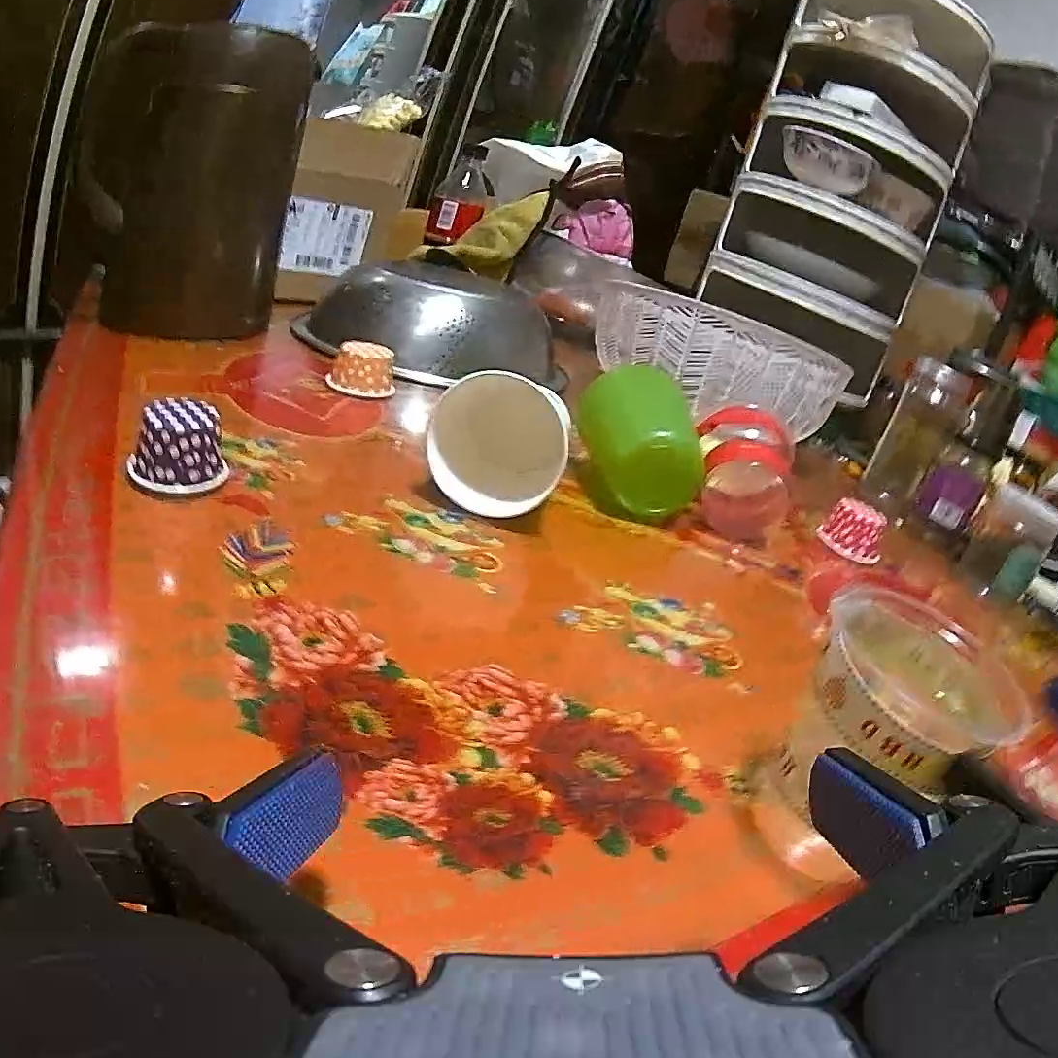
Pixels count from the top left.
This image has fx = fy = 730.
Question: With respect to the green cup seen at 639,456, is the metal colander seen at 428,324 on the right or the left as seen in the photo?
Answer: left

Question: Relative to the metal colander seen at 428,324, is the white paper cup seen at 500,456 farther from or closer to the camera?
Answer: closer

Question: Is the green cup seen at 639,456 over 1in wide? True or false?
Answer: true

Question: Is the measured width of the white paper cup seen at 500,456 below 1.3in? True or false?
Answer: false

